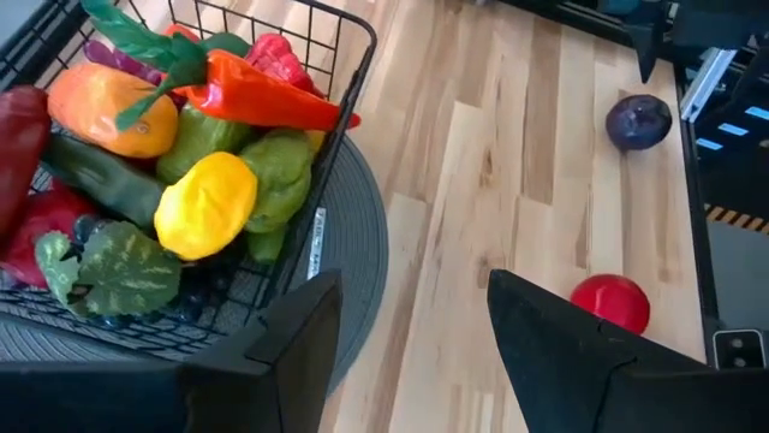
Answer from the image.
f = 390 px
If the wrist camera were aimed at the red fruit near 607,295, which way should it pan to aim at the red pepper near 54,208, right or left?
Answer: left
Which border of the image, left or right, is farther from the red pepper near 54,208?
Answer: right
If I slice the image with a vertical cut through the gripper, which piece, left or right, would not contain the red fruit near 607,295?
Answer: left
